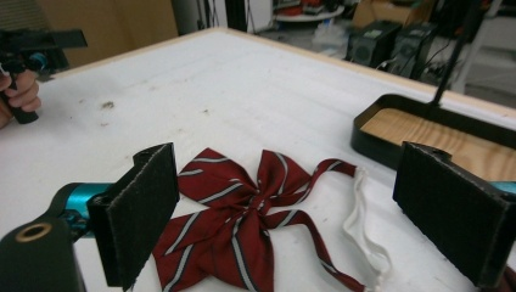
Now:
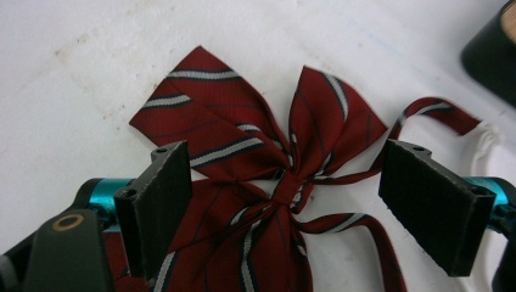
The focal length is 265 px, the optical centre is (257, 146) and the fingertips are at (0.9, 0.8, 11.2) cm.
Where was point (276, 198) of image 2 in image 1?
[250, 206]
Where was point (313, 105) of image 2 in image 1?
[269, 166]
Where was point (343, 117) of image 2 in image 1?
[285, 170]
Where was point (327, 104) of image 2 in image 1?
[276, 165]
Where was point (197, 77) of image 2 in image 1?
[207, 161]
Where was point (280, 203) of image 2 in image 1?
[253, 208]
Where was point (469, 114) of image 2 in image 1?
[350, 164]
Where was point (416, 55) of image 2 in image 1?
[326, 144]
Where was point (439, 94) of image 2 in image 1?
[336, 157]
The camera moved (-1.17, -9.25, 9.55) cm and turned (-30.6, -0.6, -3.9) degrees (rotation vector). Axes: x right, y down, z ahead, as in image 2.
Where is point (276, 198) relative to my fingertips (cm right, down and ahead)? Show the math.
In image 1: (250, 206)
Lens distortion: small
Corrected for the turn = (250, 206) rotated by (30.6, 0.6, 3.9) degrees = (254, 60)
Disparity in y = 60 - 198 = -138 px
Pixels from centre = 60 - 146 = -86 px
Depth = (focal length · move down - pixels from centre · move ahead) / disparity = (265 · (-9.25) - (-86) · 9.55) / (-138) = (-2451.25 - (-821.3)) / (-138) = -1629.95 / (-138) = 11.8 cm
Right of the camera = (x - centre x) · depth / focal length = (276 - 257) · 11.8 / 265 = 0.8 cm
Down from the camera = (y - centre y) · depth / focal length = (198 - 146) · 11.8 / 265 = 2.3 cm
From the fingertips = (right, down, depth) - fingertips = (0.8, 2.3, 11.8) - (0.9, 0.8, 11.2) = (-0.1, 1.5, 0.6) cm
Between the fingers? maybe
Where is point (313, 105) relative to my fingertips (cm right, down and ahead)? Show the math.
In image 1: (269, 166)
Lens distortion: small
Corrected for the turn = (269, 166) rotated by (30.6, 0.6, 3.9) degrees = (277, 16)
Disparity in y = 16 - 105 = -89 px
Pixels from centre = 16 - 146 = -130 px
Depth = (focal length · move down - pixels from centre · move ahead) / disparity = (265 · (-9.25) - (-130) · 9.55) / (-89) = (-2451.25 - (-1241.5)) / (-89) = -1209.75 / (-89) = 13.6 cm
Right of the camera = (x - centre x) · depth / focal length = (313 - 257) · 13.6 / 265 = 2.9 cm
Down from the camera = (y - centre y) · depth / focal length = (105 - 146) · 13.6 / 265 = -2.1 cm
From the fingertips = (right, down, depth) - fingertips = (2.9, -2.1, 13.6) - (0.9, 0.8, 11.2) = (2.0, -2.9, 2.4) cm
Between the fingers? no
